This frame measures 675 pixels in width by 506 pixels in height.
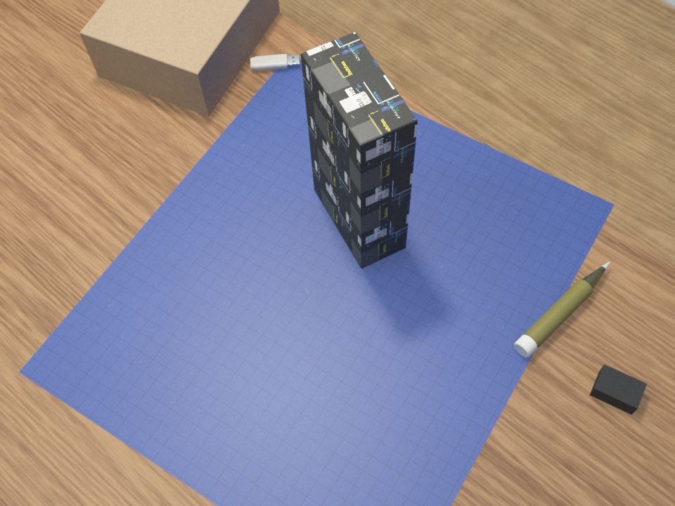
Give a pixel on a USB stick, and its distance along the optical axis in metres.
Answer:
(274, 62), 0.781 metres

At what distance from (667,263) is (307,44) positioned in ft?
1.316

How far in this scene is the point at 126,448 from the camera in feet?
2.005

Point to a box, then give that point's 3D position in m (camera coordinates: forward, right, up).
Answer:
(359, 147), at (0.527, 0.015, 0.070)

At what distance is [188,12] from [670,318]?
50.6cm

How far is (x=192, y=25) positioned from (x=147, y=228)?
19.5cm

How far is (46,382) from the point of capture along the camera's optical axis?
25.12 inches

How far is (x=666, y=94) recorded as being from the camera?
1.544 m

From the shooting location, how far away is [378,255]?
67.3 centimetres

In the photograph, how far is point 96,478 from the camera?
1.971ft

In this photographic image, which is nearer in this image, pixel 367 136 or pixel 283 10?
pixel 367 136

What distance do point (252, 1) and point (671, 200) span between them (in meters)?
0.967

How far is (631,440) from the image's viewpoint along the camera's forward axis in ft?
1.976

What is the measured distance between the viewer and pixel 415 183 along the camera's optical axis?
2.360 ft

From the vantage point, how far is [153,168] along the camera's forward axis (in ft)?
2.417

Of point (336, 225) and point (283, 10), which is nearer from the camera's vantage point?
point (336, 225)

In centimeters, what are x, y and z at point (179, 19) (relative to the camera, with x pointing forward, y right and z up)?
(74.2, -14.7, 21.8)

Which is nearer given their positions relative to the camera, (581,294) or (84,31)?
(581,294)

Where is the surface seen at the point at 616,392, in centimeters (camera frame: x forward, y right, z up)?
(60.5, 21.2, -10.6)
